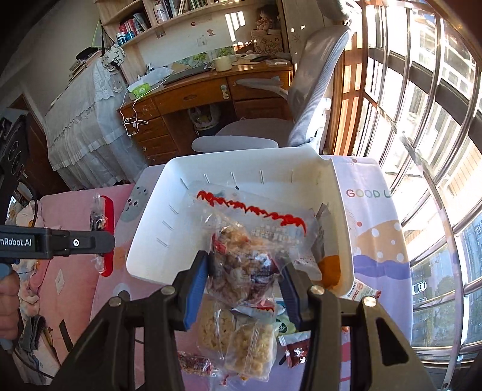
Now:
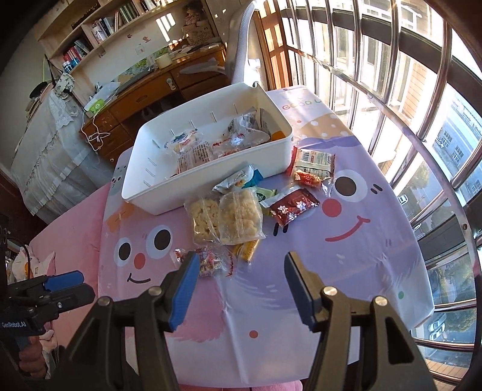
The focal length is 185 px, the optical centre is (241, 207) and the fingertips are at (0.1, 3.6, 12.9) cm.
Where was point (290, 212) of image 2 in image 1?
[304, 356]
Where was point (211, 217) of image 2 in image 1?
[221, 333]
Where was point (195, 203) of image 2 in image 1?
[210, 303]
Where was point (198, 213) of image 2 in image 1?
[209, 320]
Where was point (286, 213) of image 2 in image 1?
[299, 356]
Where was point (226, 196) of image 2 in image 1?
[245, 325]
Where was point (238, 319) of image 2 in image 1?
out of view
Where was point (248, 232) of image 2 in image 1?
[254, 372]
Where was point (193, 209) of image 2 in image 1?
[205, 313]
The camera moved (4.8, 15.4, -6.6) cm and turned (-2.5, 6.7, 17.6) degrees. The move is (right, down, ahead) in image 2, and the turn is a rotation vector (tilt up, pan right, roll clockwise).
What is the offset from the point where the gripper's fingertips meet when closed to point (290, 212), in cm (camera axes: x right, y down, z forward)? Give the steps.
Match in image 1: (304, 356)
Lens distortion: too large to triangulate
Depth: about 26.3 cm
Right of the camera: about 7.2 cm
Down from the camera: about 0.7 cm
From the fingertips = (right, down, depth) - fingertips = (7.2, 0.7, 26.3) - (0.1, 3.6, 12.9) = (7.1, -2.9, 13.4) cm
Would the fingertips close on that exact spot? no
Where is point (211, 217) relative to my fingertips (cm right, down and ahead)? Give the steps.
Match in image 1: (221, 333)
Lens distortion: too large to triangulate
Depth: about 28.3 cm
Right of the camera: about -4.7 cm
Down from the camera: about 1.7 cm
From the fingertips = (right, down, depth) - fingertips = (-4.7, 1.7, 28.3) - (0.1, 3.6, 12.9) = (-4.8, -1.9, 15.4) cm
Would the fingertips close on that exact spot? no
